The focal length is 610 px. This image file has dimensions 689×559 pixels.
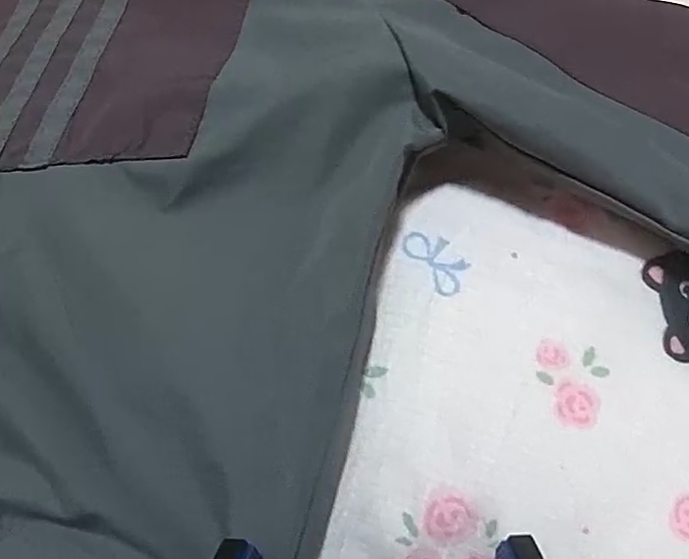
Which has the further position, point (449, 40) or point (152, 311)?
point (449, 40)

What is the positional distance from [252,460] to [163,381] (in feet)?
0.09

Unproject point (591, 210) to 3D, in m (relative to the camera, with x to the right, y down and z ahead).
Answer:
(0.068, -0.021, 0.159)

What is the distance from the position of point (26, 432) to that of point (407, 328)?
0.10 m

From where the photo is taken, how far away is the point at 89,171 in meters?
0.15

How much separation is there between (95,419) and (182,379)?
0.91 inches

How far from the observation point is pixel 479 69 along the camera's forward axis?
0.485ft

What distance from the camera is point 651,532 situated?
0.396ft

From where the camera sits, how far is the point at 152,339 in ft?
0.44

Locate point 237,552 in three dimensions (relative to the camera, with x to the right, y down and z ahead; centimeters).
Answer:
(-2.1, 5.0, 10.3)

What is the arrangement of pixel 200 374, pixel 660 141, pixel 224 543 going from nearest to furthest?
1. pixel 224 543
2. pixel 200 374
3. pixel 660 141

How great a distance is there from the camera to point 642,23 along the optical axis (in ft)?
0.61

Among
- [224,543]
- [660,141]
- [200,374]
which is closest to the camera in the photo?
[224,543]

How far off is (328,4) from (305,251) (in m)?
0.08

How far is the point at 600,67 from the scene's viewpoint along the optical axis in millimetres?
172

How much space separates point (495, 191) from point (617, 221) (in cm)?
3.6

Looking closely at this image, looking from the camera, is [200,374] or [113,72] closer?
[200,374]

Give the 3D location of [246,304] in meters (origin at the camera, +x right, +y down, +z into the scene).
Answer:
(-0.023, 0.005, 0.138)

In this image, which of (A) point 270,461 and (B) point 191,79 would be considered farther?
(B) point 191,79

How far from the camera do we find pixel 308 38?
160 mm

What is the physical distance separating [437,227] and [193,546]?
0.10 meters

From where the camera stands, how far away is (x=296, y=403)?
13.0 centimetres

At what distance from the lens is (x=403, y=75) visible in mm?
148
